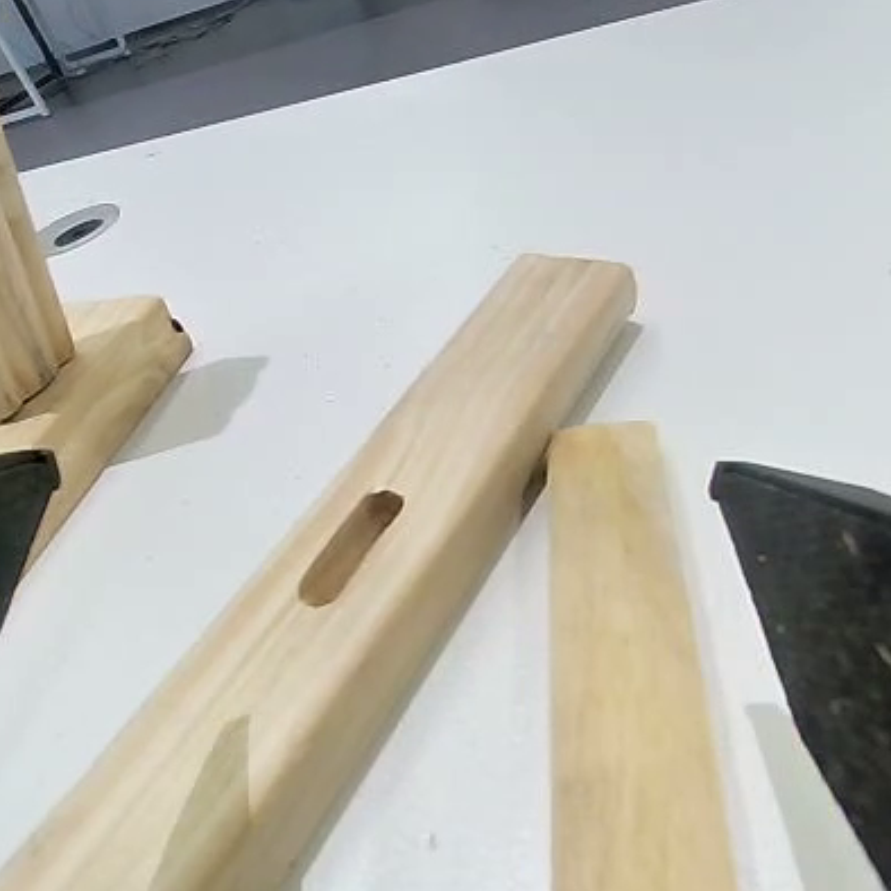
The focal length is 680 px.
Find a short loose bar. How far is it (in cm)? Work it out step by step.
Location: (632, 663)
Edge pixels: (551, 682), (703, 676)
Apparent size = √((703 − 551)² + (682 − 676)²) = 152 px
True size ≈ 2.5 cm
Depth = focal length × true size / apparent size = 680 × 2.5 / 152 = 11.2 cm
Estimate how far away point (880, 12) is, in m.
0.307
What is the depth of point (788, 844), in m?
0.105
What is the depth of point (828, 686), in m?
0.074
